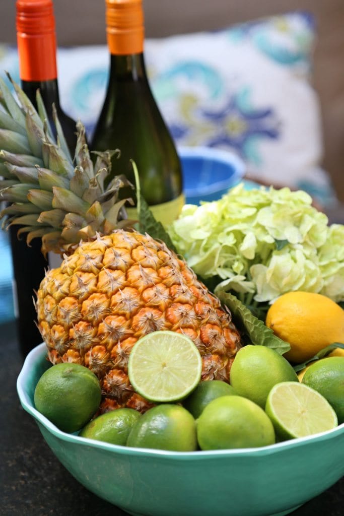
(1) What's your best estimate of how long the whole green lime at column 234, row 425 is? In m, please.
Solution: About 0.053 m
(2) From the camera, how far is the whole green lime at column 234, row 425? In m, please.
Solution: About 0.696 m
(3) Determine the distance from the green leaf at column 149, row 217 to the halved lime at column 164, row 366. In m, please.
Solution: About 0.203 m
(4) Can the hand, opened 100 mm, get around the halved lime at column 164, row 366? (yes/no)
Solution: Yes
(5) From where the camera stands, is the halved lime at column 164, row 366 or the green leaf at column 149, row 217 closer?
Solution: The halved lime
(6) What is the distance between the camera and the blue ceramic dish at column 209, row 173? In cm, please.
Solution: About 125.7 cm
